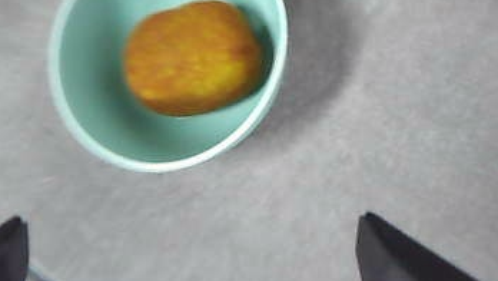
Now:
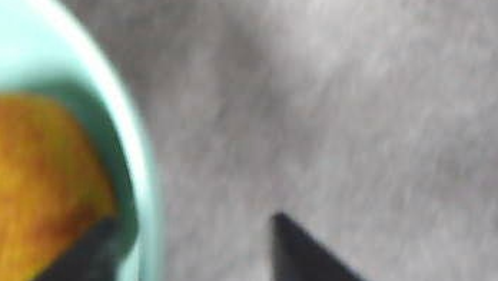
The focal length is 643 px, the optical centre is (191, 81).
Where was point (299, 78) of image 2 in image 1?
[355, 12]
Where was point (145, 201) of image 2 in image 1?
[280, 38]
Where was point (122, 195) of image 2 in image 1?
[265, 52]
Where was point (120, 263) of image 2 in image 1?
[261, 85]
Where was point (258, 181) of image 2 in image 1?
[330, 60]
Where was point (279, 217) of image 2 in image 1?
on the gripper
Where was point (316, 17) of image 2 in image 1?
out of view
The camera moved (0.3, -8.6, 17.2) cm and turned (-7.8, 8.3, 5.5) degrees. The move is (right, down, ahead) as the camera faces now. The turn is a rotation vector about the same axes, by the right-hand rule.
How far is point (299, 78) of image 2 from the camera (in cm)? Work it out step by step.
In image 1: (355, 12)
Lens distortion: small
Without the rotation = (355, 12) rotated by (7.8, -8.3, -5.5) degrees = (250, -87)
Parallax in y = -87 − 78 = -165 px
Pixels from centre = -87 − 81 = -168 px
Depth = (focal length × move down − pixels from centre × move ahead) ÷ parallax = (643 × (-8.6) − (-168) × 17.2) ÷ (-165) = (-5529.8 − (-2889.6)) ÷ (-165) = -2640.2 ÷ (-165) = 16.0 cm
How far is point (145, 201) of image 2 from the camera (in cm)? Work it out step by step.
In image 1: (280, 38)
Lens distortion: small
Without the rotation = (280, 38) rotated by (7.8, -8.3, -5.5) degrees = (178, -55)
Parallax in y = -55 − 201 = -256 px
Pixels from centre = -55 − 81 = -136 px
Depth = (focal length × move down − pixels from centre × move ahead) ÷ parallax = (643 × (-8.6) − (-136) × 17.2) ÷ (-256) = (-5529.8 − (-2339.2)) ÷ (-256) = -3190.6 ÷ (-256) = 12.5 cm
